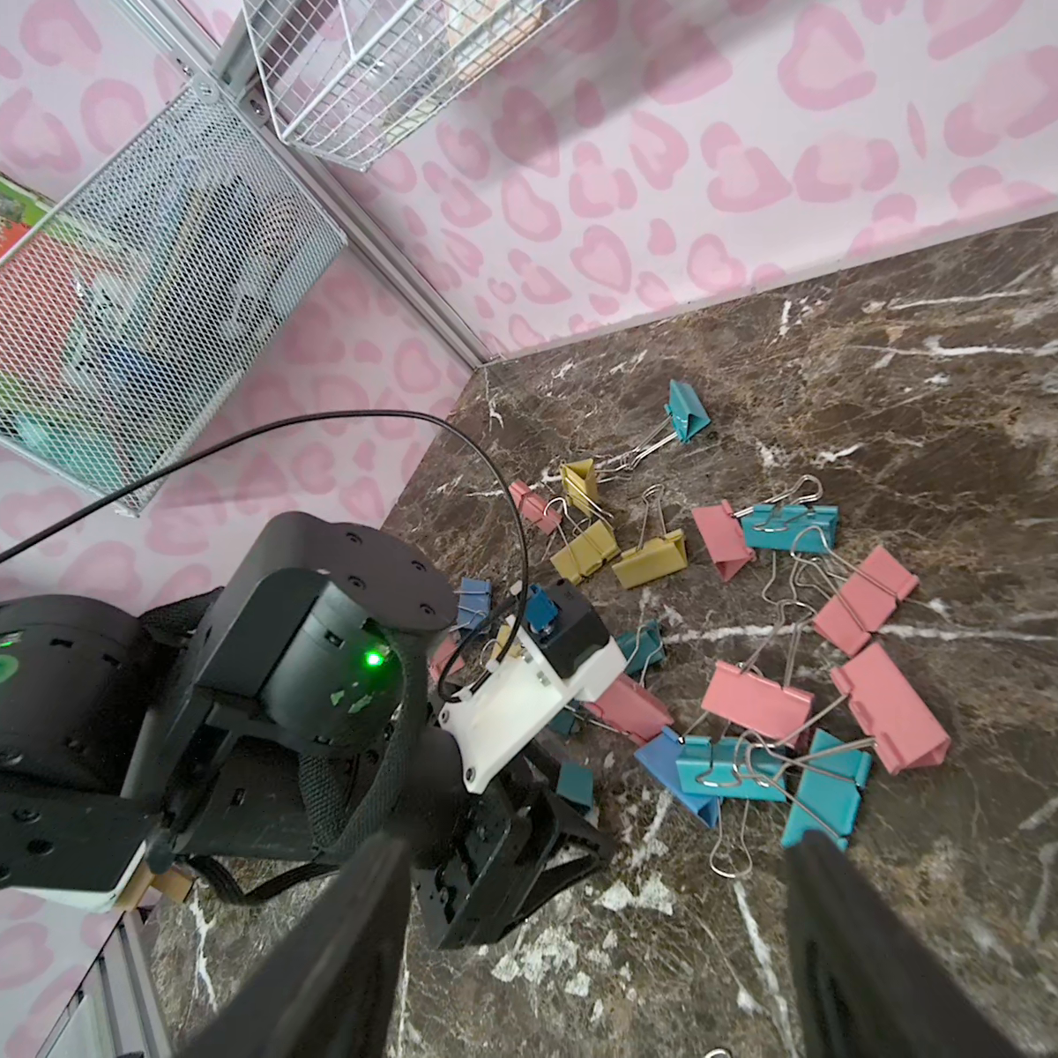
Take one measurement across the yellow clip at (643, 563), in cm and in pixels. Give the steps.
True size: about 5.3 cm
Opposite edges: (615, 574), (685, 547)
Apparent size = sqrt((685 - 615)^2 + (574 - 547)^2) = 75 px
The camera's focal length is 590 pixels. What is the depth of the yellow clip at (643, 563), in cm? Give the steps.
Distance = focal length * true size / apparent size = 590 * 5.3 / 75 = 41.7 cm
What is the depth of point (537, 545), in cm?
52.5
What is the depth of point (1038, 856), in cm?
22.3
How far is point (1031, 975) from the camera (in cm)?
20.9
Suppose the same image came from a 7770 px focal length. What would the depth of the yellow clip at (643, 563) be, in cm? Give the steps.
Distance = focal length * true size / apparent size = 7770 * 5.3 / 75 = 549.1 cm
